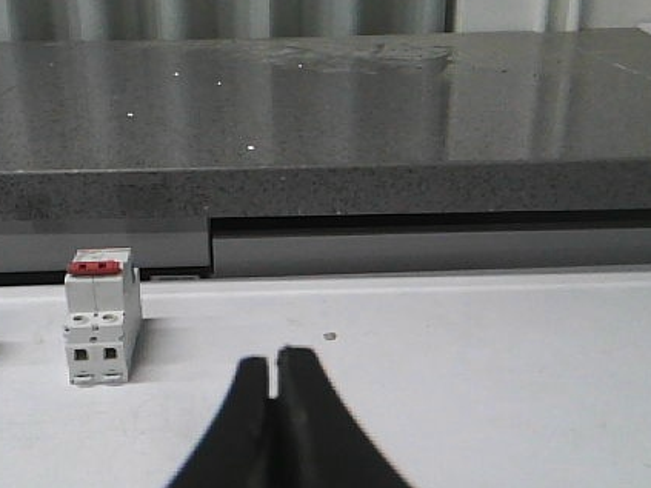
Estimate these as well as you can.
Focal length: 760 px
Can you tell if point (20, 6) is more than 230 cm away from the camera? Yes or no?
No.

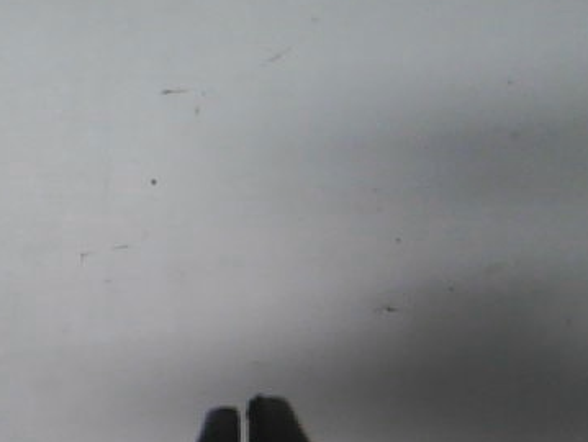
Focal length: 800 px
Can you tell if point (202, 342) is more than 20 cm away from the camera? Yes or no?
Yes.

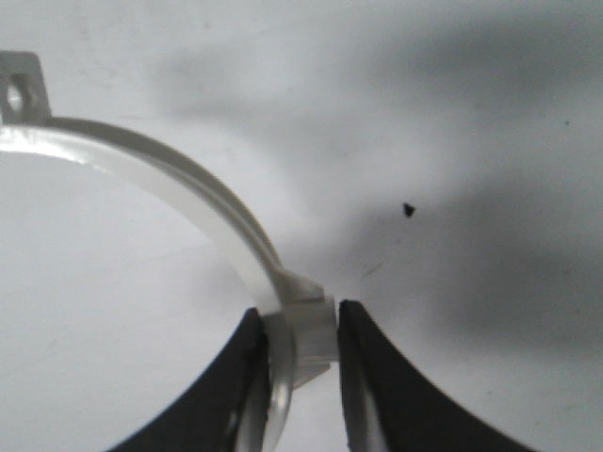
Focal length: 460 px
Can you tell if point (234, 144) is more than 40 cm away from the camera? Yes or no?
No.

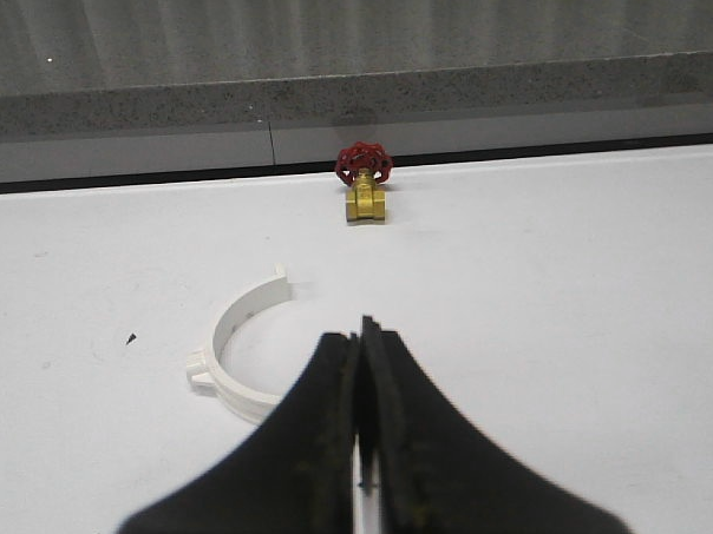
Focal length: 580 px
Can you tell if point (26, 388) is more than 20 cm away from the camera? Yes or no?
Yes.

